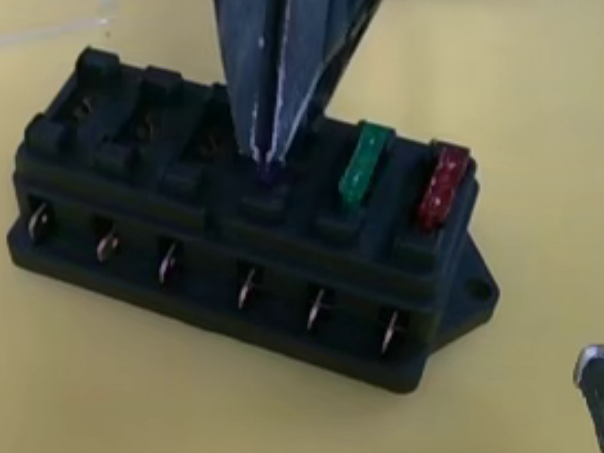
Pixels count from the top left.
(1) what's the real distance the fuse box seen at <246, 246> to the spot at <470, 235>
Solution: 2.0 in.
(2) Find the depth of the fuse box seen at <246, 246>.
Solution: 6.5 in.
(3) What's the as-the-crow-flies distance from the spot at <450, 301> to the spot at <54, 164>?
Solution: 3.3 in.
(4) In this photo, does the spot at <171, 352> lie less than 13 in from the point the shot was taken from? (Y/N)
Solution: Y.
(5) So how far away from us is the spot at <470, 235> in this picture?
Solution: 7.5 in.
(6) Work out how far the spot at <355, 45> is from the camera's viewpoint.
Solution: 6.4 in.
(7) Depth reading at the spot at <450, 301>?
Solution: 7.0 in.
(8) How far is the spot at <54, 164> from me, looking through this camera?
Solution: 6.7 in.
